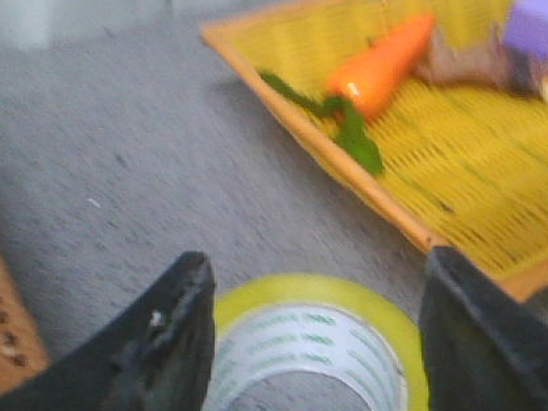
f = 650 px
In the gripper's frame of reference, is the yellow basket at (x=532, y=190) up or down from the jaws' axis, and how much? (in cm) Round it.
down by 10 centimetres
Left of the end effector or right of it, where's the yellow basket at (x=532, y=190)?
right
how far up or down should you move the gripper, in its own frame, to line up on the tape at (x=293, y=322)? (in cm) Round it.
down by 11 centimetres
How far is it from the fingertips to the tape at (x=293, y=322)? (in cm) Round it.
19 centimetres
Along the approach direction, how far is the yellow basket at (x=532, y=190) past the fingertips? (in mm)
274 millimetres
